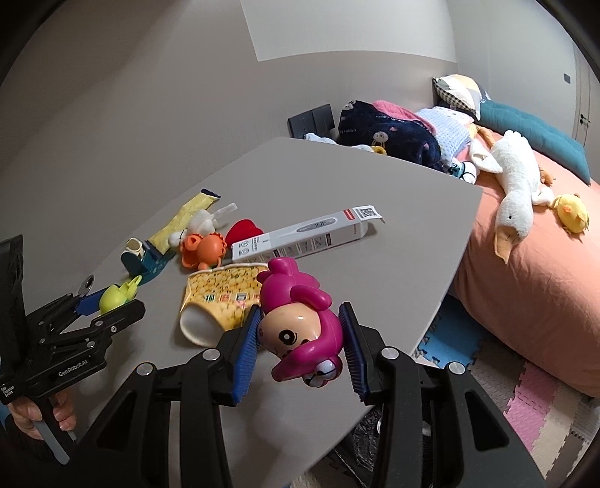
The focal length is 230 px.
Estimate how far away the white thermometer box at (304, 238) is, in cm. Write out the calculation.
Real size ≈ 16.4 cm
Endpoints: (232, 260), (381, 215)
Size in the image = √((381 - 232)² + (260 - 215)²) = 156 px
Distance = focal length · real size / size in the image = 230 · 16.4 / 156 = 24.2 cm
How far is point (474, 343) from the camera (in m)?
0.721
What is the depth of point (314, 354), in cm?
8.8
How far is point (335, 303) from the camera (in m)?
0.205
